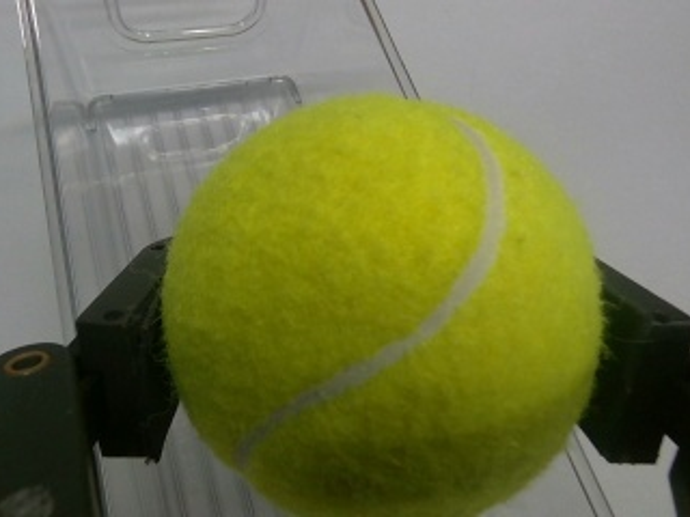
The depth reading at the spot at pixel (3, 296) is 0.16 m.
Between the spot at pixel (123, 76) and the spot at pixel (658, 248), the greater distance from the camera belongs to the spot at pixel (658, 248).
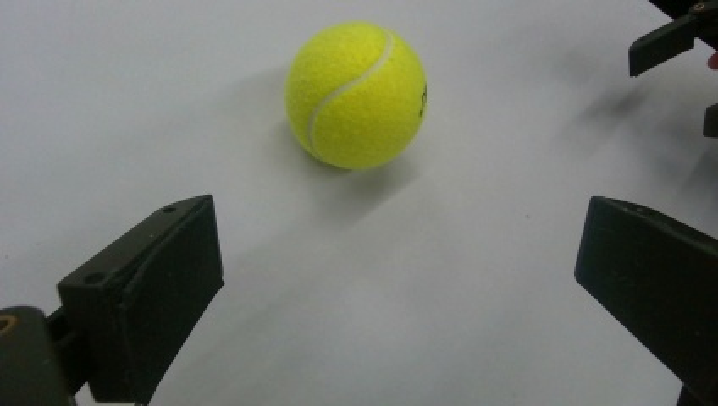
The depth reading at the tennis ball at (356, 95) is 0.14 m.
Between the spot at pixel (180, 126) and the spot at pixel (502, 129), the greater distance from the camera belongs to the spot at pixel (502, 129).
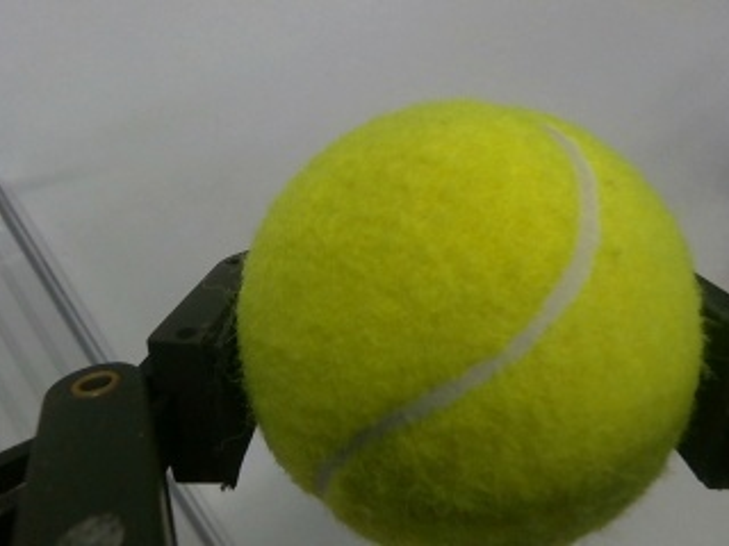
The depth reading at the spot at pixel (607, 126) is 0.32 m.
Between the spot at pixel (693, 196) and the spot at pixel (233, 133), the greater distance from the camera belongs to the spot at pixel (693, 196).
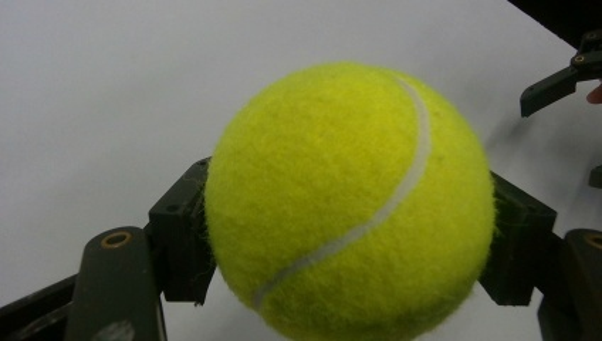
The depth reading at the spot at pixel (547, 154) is 0.28 m.
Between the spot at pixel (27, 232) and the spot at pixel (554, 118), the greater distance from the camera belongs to the spot at pixel (554, 118).
